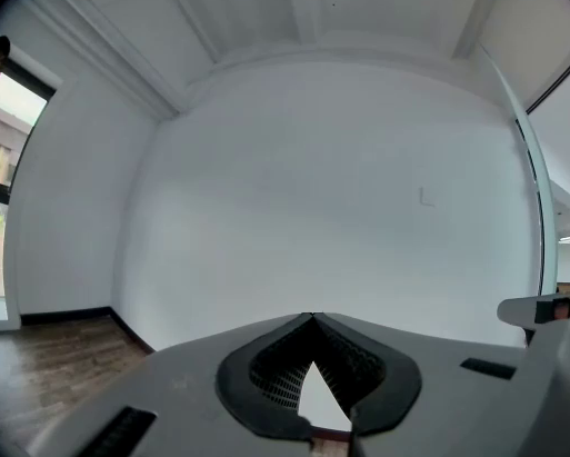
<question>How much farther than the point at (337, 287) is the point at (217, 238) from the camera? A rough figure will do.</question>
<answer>approximately 9 inches</answer>
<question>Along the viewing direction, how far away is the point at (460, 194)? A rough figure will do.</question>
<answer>approximately 24 inches</answer>
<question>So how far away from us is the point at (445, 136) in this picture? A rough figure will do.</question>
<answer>approximately 26 inches</answer>
